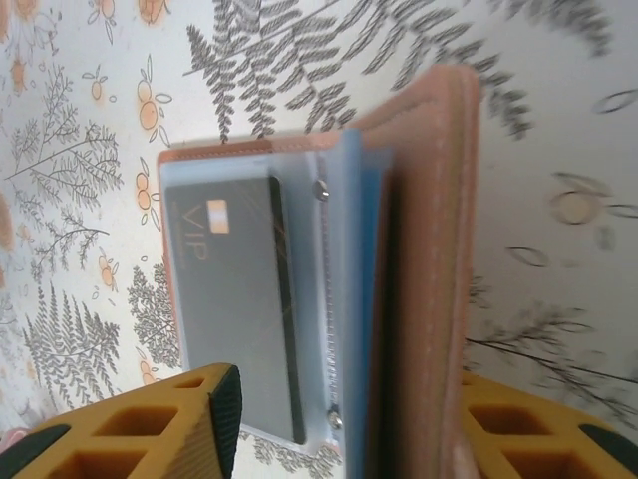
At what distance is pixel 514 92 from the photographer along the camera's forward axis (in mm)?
86

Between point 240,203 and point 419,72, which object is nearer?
point 419,72

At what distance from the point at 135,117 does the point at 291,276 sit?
11.0 cm

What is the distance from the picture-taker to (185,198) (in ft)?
0.45

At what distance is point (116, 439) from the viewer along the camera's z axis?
0.06 meters

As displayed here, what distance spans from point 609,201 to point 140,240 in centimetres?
17.9

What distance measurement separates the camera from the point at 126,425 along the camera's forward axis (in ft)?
0.23

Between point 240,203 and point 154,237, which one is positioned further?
point 154,237

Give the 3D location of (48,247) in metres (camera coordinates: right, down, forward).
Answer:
(-0.174, 0.006, 0.250)

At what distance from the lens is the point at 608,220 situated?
0.263ft

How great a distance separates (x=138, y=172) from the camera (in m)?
0.18

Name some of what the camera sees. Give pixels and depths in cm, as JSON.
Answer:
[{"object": "dark VIP credit card", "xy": [233, 299], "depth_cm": 13.4}]

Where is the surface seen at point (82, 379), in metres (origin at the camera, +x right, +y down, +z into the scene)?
(-0.157, 0.093, 0.256)

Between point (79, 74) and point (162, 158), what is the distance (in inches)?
2.97

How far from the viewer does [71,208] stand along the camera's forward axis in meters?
0.22

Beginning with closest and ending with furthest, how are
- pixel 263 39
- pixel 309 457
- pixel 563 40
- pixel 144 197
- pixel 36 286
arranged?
pixel 563 40 → pixel 263 39 → pixel 309 457 → pixel 144 197 → pixel 36 286

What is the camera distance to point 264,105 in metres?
0.13

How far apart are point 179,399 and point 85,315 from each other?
0.662 feet
